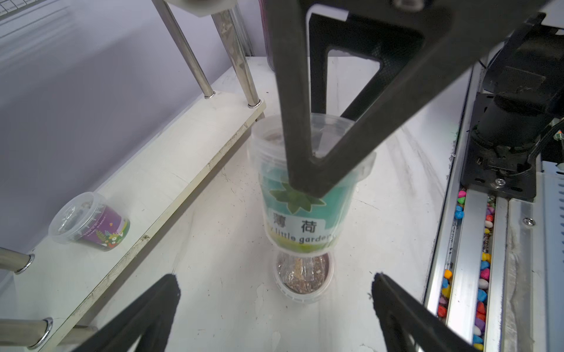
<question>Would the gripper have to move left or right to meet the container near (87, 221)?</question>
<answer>left</answer>
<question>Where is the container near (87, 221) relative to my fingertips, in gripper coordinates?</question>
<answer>251 mm left, 83 mm down, 144 mm forward</answer>
